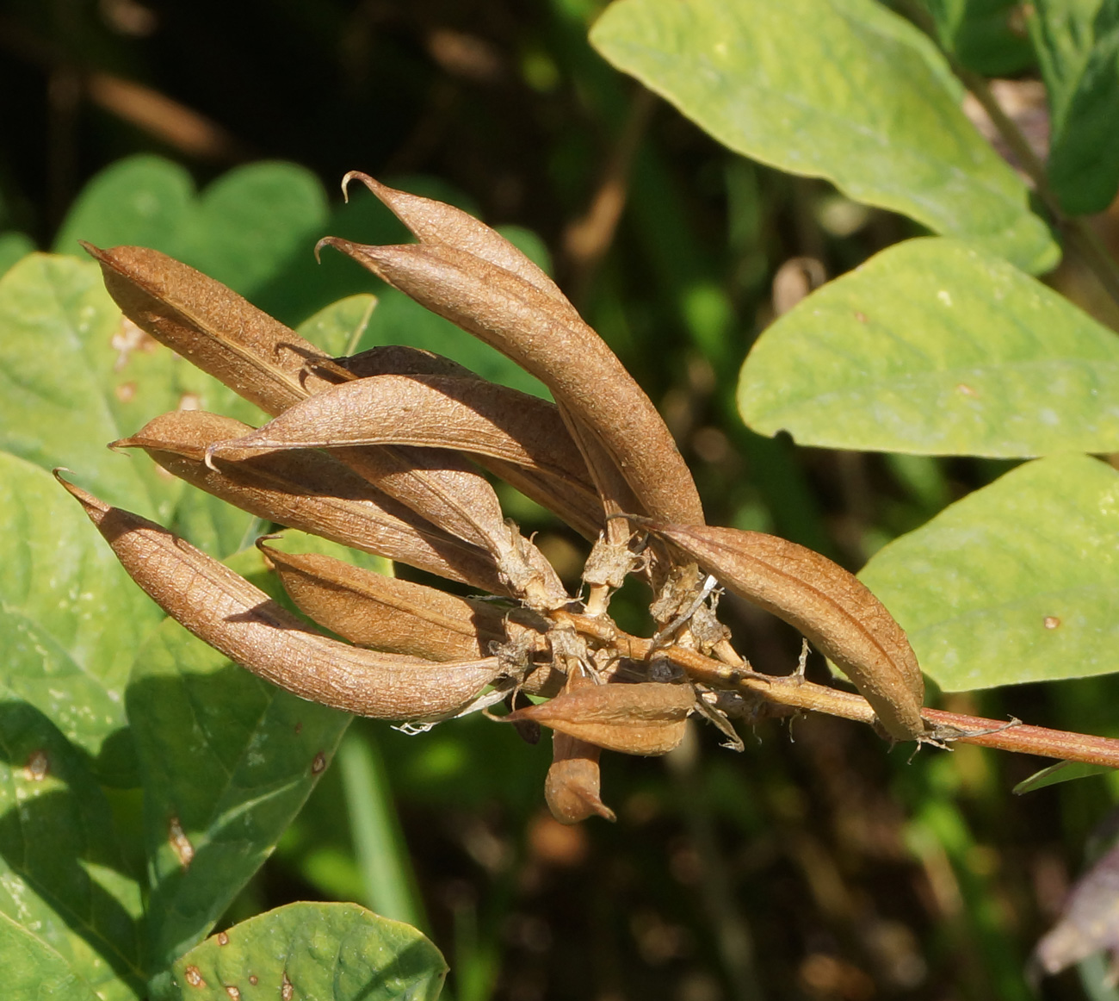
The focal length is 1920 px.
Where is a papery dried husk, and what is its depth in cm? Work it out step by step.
Position in the image: (287, 382)
Edge pixels: (83, 245), (506, 544)
Apparent size = sqrt((506 - 83)^2 + (544 - 245)^2) = 518 px
Actual size ≈ 3.4 cm
Depth = focal length * actual size / apparent size = 1920 * 3.4 / 518 = 12.6 cm
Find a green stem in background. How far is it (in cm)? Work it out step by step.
Position in the image: (376, 832)
Edge pixels: (349, 729), (401, 919)
Apparent size = sqrt((401 - 349)^2 + (919 - 729)^2) = 197 px
Actual size ≈ 2.0 cm
Depth = focal length * actual size / apparent size = 1920 * 2.0 / 197 = 19.5 cm
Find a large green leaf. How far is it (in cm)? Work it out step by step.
Position in the image: (213, 775)
Edge pixels: (177, 956), (244, 553)
Apparent size = sqrt((244 - 177)^2 + (956 - 553)^2) = 409 px
Actual size ≈ 3.3 cm
Depth = focal length * actual size / apparent size = 1920 * 3.3 / 409 = 15.5 cm
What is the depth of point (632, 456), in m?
0.12
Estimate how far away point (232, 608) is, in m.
0.12
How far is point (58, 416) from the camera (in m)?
0.19
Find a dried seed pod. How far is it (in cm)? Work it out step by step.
Position in the image: (278, 630)
Edge pixels: (59, 481), (446, 713)
Apparent size = sqrt((446 - 59)^2 + (713 - 481)^2) = 451 px
Actual size ≈ 2.9 cm
Depth = focal length * actual size / apparent size = 1920 * 2.9 / 451 = 12.3 cm
